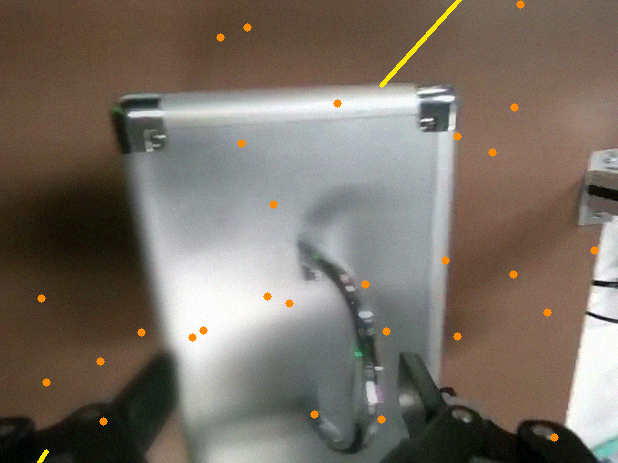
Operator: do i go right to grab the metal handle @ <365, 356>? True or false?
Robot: true
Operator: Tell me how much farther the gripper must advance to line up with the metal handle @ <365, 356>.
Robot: around 1 centimetre
